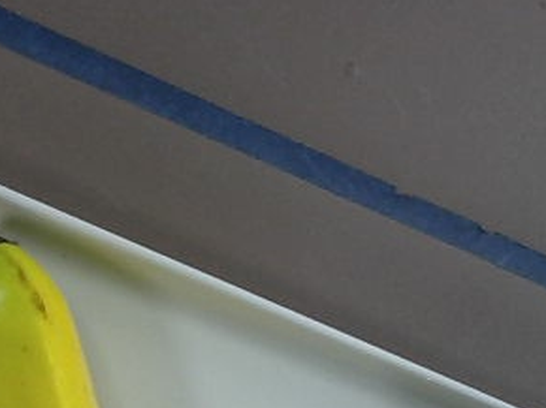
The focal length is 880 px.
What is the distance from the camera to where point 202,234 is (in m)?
0.256

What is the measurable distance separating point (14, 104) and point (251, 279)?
0.082m

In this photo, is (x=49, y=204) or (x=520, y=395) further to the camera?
(x=520, y=395)

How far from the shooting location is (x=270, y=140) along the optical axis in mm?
263

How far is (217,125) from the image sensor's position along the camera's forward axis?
26.0cm

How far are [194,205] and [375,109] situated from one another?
64mm

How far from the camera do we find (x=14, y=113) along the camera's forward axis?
24.6cm

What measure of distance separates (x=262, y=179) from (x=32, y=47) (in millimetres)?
73

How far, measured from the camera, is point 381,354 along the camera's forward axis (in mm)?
257

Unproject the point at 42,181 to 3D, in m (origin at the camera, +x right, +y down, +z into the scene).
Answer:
(-0.063, -0.006, 0.246)

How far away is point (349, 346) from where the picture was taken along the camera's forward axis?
0.257m

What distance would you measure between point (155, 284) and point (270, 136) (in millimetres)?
56

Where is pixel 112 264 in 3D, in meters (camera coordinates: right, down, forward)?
(-0.045, 0.017, 0.246)

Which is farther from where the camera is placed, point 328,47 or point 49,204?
point 328,47

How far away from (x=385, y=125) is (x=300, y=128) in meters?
0.027

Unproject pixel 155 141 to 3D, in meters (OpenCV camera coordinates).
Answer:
(-0.034, -0.018, 0.255)

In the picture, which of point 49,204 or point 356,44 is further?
point 356,44

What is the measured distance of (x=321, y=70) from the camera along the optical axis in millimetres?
268

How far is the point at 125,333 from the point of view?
24.7 centimetres

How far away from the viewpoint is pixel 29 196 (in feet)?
0.805

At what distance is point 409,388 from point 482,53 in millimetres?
110
